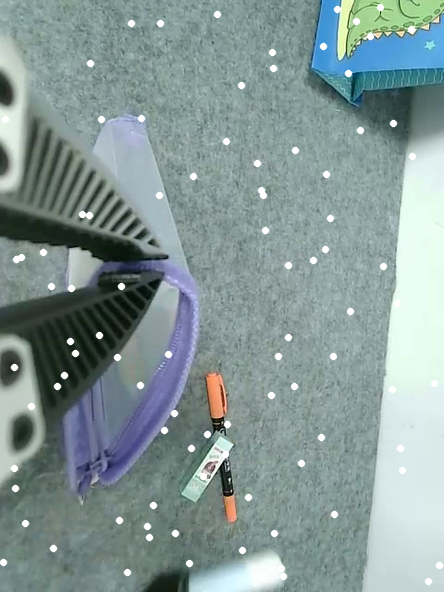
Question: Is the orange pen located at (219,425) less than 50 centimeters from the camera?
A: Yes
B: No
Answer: A

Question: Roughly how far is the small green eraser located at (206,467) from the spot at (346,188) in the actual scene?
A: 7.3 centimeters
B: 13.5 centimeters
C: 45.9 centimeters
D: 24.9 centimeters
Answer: D

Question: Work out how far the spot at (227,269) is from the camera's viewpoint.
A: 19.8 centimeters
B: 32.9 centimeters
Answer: B

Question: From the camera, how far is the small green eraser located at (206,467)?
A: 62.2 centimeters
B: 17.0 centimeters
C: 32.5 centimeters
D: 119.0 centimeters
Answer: C

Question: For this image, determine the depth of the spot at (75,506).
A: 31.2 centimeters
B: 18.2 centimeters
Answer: A

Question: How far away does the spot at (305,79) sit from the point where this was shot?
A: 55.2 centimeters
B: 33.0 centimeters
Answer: B

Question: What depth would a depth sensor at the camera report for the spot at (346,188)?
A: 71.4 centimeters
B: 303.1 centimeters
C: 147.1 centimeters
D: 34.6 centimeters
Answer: D

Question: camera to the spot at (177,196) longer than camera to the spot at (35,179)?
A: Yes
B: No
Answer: A

